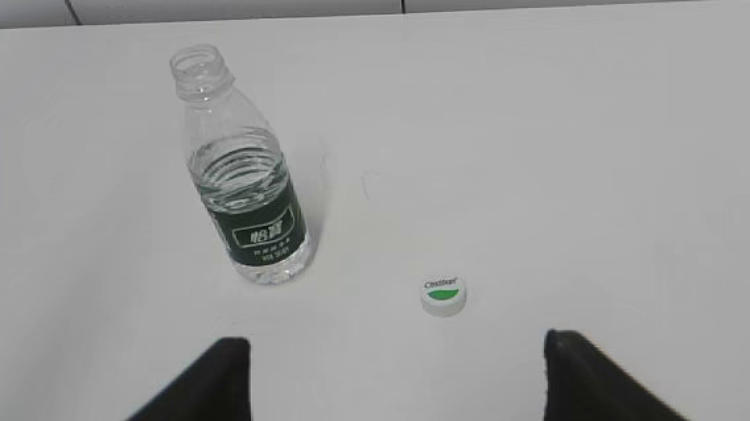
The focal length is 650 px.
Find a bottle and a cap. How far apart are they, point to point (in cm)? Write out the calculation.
Bottle: pixel (240, 168), depth ~ 39.3 cm
Cap: pixel (444, 294), depth ~ 43.3 cm
Difference across the image ~ 14.9 cm
Depth difference = 43.3 - 39.3 = 4.0 cm
Total distance = sqrt(difference across the image**2 + depth difference**2) = sqrt(14.9**2 + 4.0**2) = 15.4 cm
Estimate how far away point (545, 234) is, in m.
0.479
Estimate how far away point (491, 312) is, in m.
0.435
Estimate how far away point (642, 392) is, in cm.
9.6
